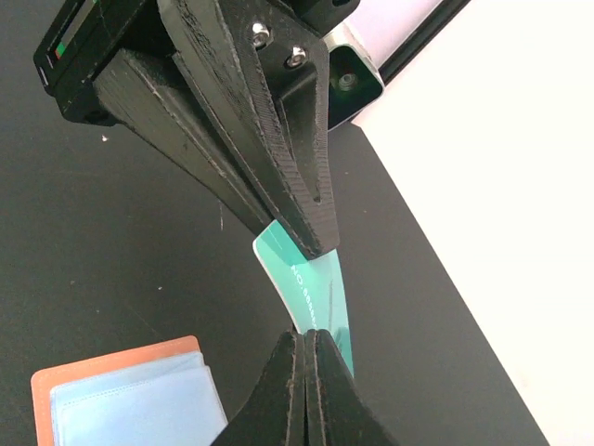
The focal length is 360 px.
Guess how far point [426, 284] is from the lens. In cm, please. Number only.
59.3
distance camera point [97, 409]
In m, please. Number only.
0.206
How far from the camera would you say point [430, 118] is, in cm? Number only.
73.8
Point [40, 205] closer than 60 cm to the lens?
yes
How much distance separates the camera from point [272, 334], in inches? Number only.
13.0
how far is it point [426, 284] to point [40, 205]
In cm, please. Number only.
53.3
